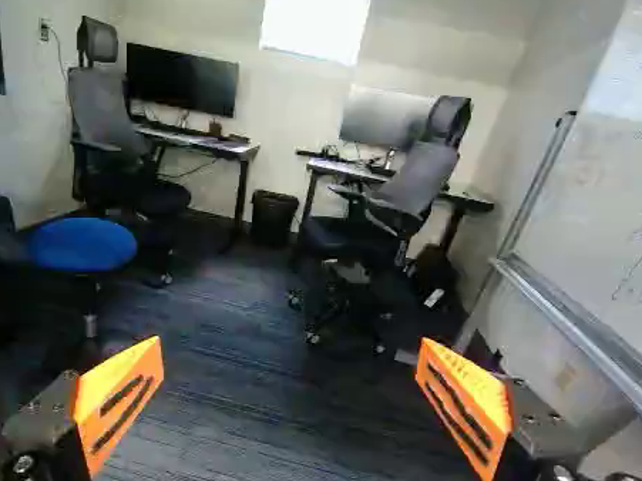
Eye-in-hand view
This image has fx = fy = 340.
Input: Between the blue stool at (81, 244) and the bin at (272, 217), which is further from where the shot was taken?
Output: bin
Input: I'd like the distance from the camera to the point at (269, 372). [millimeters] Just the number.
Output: 1465
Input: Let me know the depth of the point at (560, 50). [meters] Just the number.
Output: 2.111
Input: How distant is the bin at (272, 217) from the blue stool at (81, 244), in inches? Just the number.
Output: 68.7
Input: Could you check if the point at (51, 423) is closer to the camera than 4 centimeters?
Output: No
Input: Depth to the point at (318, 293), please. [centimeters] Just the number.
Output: 222.7
